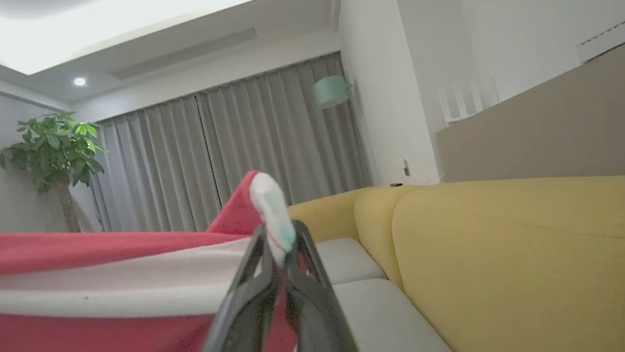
- sensor-to-point (x=317, y=53) distance: 11.6 feet
- depth at point (x=256, y=57): 11.6 feet
- camera range to point (x=160, y=201): 11.5 feet
